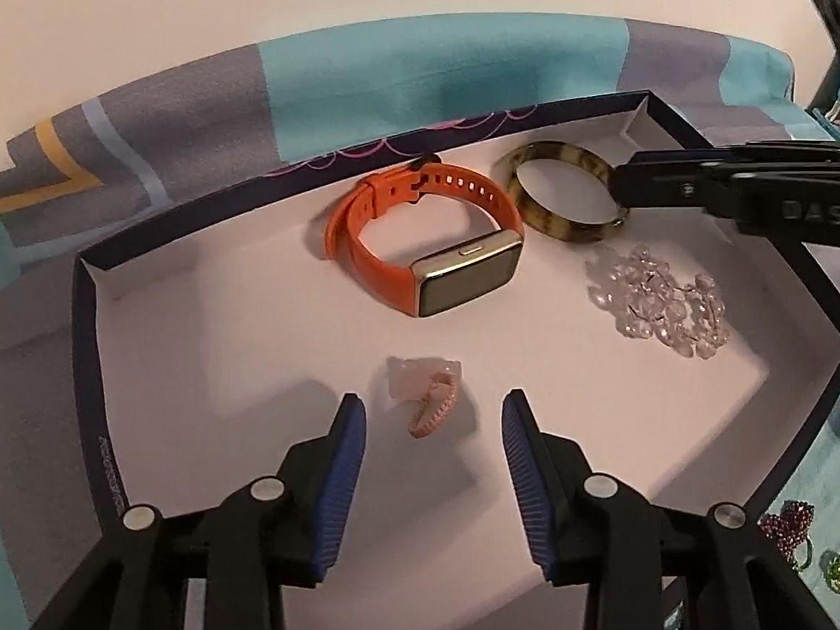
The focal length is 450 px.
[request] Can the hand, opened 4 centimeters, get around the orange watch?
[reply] Nope.
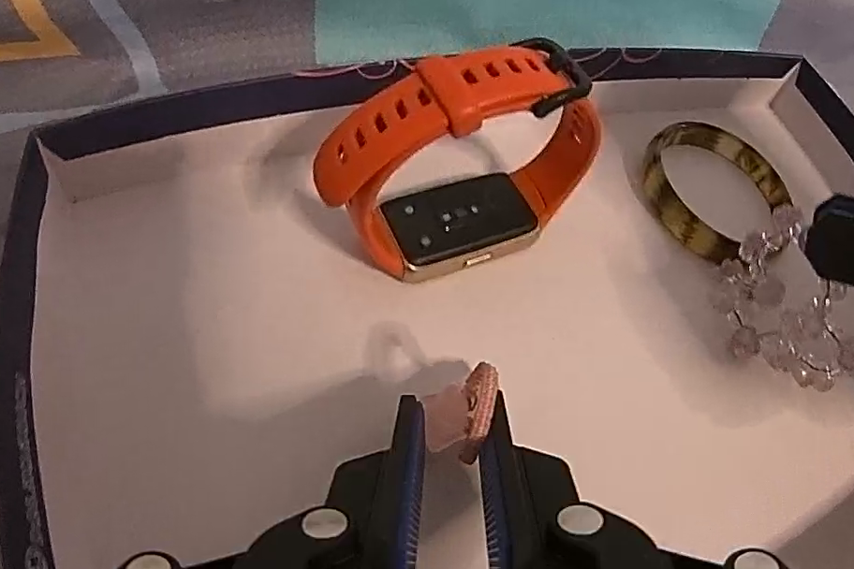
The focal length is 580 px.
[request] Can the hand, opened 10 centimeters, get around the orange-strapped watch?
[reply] Yep.
